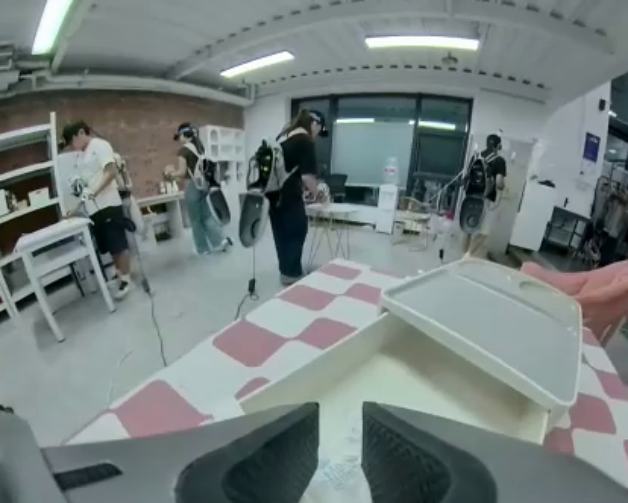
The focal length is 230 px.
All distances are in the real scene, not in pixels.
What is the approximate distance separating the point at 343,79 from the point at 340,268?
16.052 ft

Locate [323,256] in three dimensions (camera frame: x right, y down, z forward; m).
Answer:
(0.124, 0.065, 2.921)

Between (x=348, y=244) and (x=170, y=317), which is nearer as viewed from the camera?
(x=170, y=317)

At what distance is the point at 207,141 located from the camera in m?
4.253

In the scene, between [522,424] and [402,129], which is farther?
[402,129]

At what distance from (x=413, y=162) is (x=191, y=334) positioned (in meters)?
4.400

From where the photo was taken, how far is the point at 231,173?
4991mm

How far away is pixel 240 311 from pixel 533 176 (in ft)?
14.173

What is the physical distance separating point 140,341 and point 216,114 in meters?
4.811

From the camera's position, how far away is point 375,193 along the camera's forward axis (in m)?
4.666

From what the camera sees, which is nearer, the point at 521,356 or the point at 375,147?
the point at 521,356

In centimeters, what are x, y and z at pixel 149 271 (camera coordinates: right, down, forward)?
(-198.1, 18.4, 246.8)

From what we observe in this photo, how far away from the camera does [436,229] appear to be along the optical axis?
356.1 centimetres

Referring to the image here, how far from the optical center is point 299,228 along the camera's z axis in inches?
76.38

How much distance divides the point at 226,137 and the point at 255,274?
3.757 metres

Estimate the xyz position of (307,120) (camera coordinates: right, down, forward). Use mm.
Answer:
(-65, -1037, 1736)

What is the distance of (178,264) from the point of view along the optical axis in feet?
8.737

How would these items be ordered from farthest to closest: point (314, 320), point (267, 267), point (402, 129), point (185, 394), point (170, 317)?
point (402, 129), point (267, 267), point (170, 317), point (314, 320), point (185, 394)

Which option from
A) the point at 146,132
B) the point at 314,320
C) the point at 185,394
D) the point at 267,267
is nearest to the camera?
the point at 185,394

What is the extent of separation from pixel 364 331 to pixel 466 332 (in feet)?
0.307

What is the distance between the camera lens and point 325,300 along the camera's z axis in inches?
14.60

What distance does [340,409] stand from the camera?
16.7 cm

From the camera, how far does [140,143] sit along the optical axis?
3.294m
